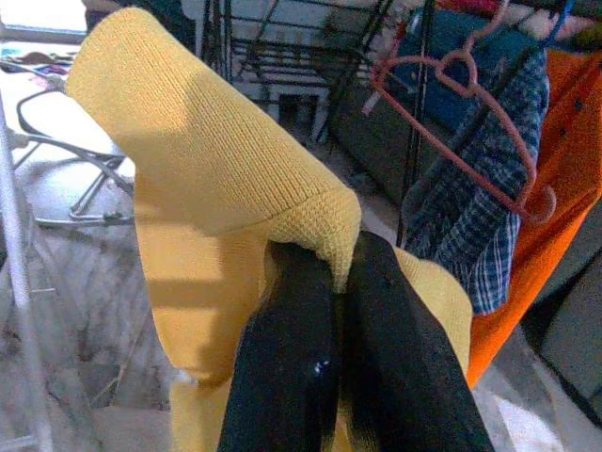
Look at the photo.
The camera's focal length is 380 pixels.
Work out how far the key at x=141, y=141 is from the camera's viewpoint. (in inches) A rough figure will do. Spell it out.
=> No key in this image.
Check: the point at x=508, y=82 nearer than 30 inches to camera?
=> Yes.
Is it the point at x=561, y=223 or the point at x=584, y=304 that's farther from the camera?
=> The point at x=584, y=304.
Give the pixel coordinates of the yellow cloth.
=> x=208, y=169
